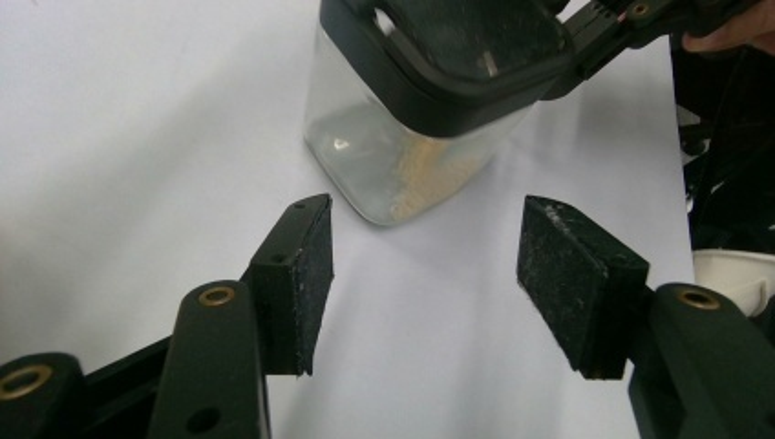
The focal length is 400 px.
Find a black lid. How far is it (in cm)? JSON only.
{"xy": [459, 59], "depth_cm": 11.6}
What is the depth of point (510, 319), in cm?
18.2
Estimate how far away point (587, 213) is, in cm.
22.7
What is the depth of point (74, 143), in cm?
16.2
